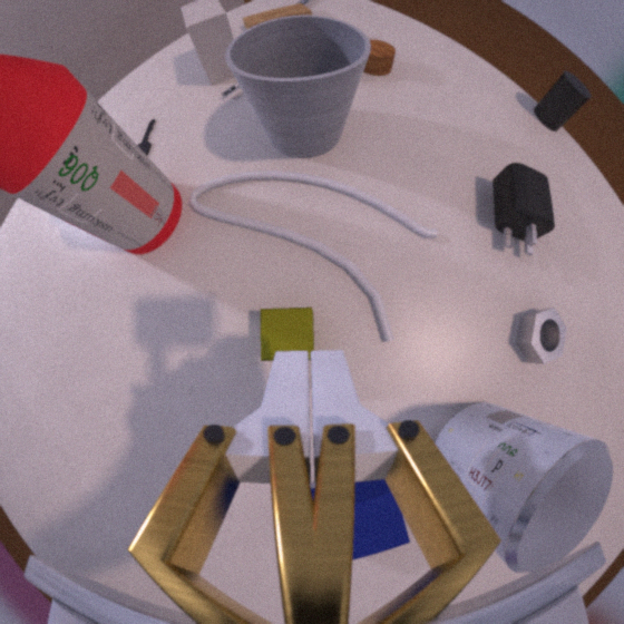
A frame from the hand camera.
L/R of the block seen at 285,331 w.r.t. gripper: left
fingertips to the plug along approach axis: 10.0 cm
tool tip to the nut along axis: 6.8 cm
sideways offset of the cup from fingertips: left 0.3 cm
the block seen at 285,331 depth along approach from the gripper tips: 6.6 cm
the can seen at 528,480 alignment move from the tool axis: right 9.0 cm, down 4.1 cm
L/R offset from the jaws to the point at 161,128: left 14.3 cm
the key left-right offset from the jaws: left 15.7 cm
